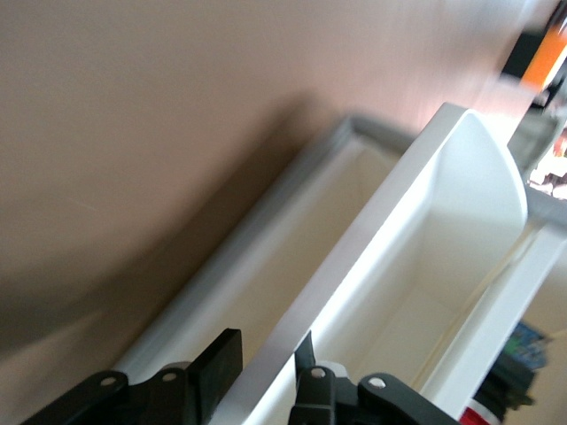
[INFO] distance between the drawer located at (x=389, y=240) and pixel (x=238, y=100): 0.131 meters
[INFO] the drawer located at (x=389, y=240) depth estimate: 0.227 meters
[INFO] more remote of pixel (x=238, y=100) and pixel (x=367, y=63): pixel (x=367, y=63)
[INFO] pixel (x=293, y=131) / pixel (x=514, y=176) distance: 0.126 meters
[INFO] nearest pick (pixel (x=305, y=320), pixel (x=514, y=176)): pixel (x=305, y=320)
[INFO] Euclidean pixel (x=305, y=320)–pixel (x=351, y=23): 0.168 meters
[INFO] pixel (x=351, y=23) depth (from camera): 0.198 meters
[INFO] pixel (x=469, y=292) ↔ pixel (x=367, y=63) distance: 0.192 meters
